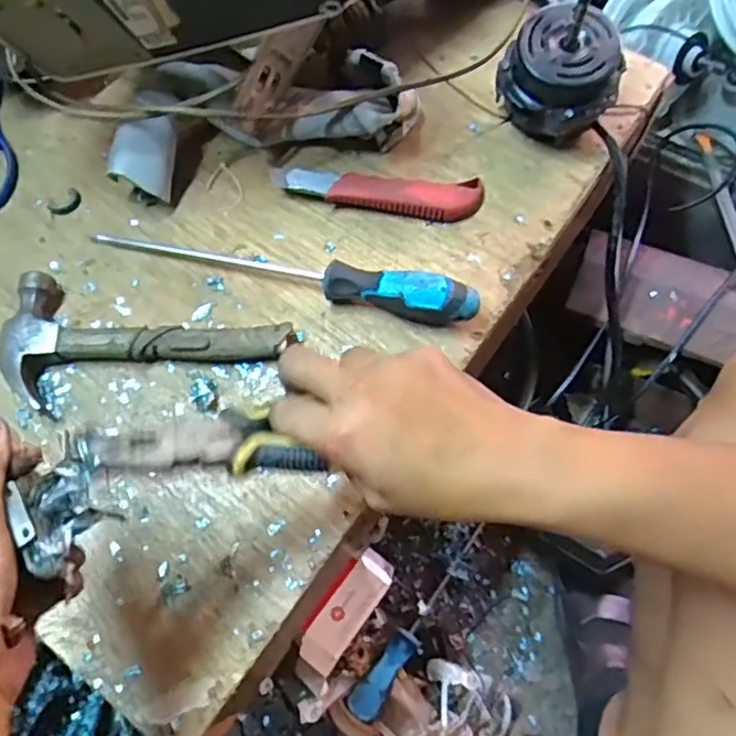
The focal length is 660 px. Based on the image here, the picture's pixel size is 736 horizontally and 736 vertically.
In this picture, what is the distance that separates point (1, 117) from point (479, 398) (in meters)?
0.509

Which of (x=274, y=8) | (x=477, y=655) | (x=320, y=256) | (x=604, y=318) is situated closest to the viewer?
(x=274, y=8)

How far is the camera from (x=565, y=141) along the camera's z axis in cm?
52.6

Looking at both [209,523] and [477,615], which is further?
[477,615]

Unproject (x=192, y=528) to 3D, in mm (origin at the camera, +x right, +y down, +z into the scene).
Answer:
(-116, 106, 432)

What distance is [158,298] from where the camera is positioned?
19.65 inches

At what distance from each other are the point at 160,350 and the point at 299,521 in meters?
0.155

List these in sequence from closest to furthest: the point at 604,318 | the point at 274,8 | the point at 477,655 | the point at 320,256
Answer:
the point at 274,8, the point at 320,256, the point at 604,318, the point at 477,655

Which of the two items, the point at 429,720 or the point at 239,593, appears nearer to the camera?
the point at 239,593

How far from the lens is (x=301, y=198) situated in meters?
0.527

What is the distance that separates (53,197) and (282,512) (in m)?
0.324

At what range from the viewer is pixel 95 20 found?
1.415 feet

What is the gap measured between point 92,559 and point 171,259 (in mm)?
228

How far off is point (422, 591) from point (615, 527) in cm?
46.1

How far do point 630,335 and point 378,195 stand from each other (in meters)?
0.302

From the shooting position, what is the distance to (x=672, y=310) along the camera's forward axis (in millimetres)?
640

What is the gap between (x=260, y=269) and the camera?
19.93 inches

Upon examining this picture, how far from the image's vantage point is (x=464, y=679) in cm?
67.8

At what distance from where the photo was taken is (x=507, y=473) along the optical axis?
0.998 ft

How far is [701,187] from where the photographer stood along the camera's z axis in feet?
2.244

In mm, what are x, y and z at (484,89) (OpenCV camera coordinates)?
(99, -236, 556)

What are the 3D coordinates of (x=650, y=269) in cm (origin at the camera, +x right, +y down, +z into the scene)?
(28.1, -9.8, 65.6)

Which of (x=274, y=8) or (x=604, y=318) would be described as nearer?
(x=274, y=8)
